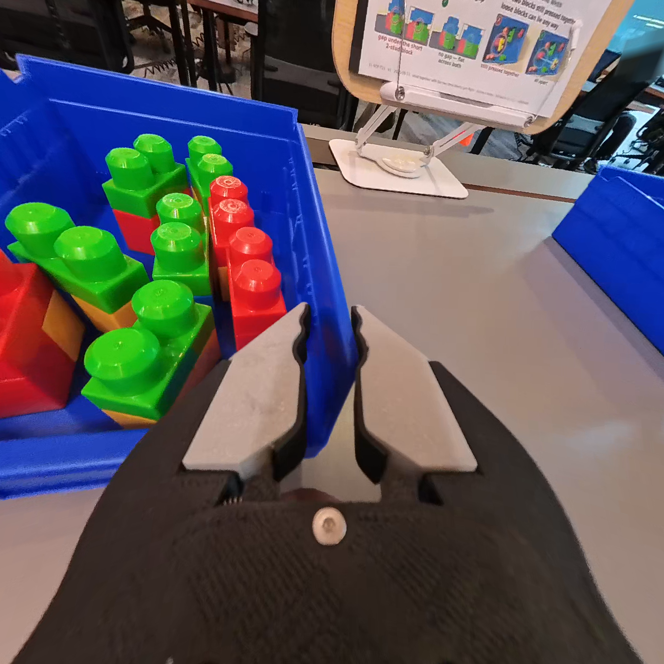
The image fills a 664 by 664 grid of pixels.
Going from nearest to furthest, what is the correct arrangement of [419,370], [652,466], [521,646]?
[521,646]
[419,370]
[652,466]

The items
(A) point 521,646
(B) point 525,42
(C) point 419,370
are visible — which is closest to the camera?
(A) point 521,646

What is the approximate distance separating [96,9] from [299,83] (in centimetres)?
91.1

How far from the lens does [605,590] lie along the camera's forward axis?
0.169m

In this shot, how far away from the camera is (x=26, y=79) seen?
8.28 inches

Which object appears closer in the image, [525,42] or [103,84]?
[103,84]

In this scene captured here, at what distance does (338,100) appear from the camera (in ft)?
5.133

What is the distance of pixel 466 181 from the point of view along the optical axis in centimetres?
52.1

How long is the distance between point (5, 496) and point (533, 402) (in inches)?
13.40

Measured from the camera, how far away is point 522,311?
0.319 m

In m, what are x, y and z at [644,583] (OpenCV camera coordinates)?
(0.197, 0.158, 0.176)

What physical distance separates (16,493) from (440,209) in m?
0.507

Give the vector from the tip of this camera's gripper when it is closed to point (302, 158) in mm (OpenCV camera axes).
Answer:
(-24, -125, 70)

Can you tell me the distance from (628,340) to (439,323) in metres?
0.244

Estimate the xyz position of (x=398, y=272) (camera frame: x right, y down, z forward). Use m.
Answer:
(0.076, -0.068, 0.317)

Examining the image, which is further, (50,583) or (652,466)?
(652,466)

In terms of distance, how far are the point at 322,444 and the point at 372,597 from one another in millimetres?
101

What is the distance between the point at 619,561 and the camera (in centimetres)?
18.0

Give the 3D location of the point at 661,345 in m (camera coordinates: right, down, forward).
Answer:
(0.379, 0.016, 0.321)

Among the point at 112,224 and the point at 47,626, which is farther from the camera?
the point at 112,224

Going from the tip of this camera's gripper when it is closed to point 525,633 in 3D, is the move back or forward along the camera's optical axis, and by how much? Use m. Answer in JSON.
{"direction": "back", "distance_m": 0.114}

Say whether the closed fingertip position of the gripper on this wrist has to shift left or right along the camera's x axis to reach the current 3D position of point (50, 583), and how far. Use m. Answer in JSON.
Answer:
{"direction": "left", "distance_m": 0.128}

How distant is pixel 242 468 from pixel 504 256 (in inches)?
17.05

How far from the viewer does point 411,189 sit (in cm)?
44.4

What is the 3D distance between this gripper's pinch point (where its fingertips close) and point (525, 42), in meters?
0.416

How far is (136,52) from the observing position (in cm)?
259.4

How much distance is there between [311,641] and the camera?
0.038 meters
